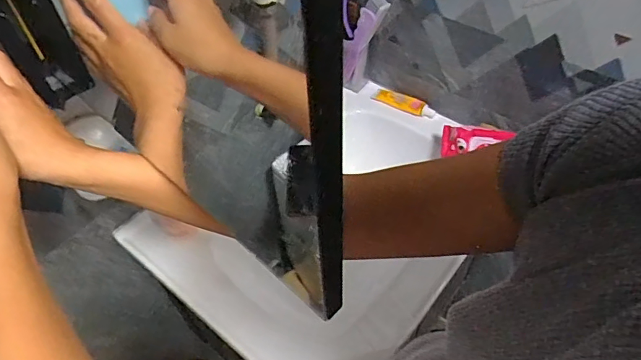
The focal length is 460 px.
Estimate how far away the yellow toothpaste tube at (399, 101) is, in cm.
97.2
